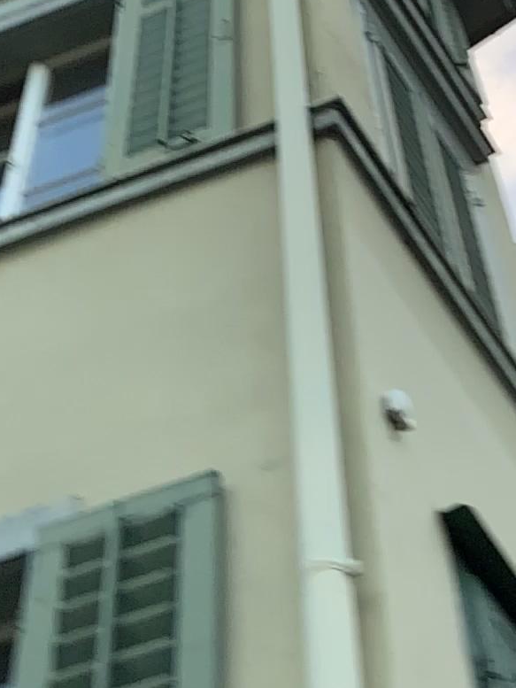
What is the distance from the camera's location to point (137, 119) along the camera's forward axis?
191 inches

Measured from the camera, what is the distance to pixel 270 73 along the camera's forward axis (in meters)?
4.47

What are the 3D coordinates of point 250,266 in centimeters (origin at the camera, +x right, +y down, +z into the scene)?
(-2, -22, 399)

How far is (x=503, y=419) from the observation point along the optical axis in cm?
468

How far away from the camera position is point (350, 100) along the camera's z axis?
4588 mm

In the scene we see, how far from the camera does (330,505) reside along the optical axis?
10.1ft

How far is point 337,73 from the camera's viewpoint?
468 centimetres

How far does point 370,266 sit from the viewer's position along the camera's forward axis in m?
3.98

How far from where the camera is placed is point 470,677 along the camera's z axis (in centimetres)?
327

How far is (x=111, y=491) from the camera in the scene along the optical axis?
3528mm
